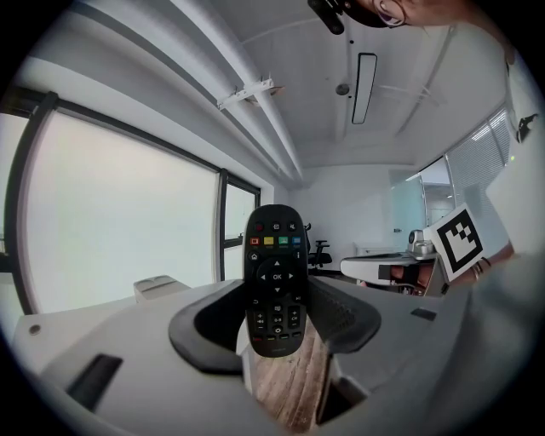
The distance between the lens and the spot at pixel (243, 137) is 1.19 m.
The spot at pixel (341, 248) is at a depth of 2.52 m.
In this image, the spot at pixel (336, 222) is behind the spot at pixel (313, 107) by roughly 0.71 m.
